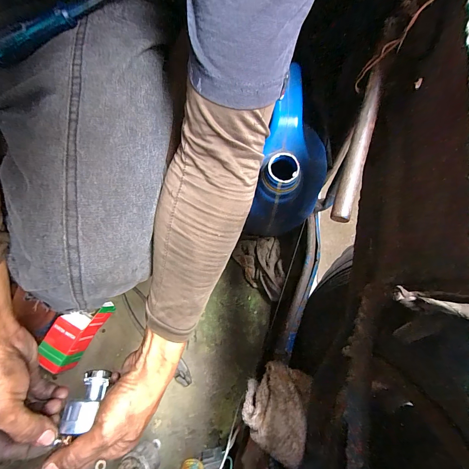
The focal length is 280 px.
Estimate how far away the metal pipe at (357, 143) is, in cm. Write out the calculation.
Endpoints: (380, 63), (339, 222)
True size ≈ 13.6 cm
Apparent size = √((380 - 339)² + (222 - 63)²) = 164 px
Depth = focal length · true size / apparent size = 280 · 13.6 / 164 = 23.2 cm
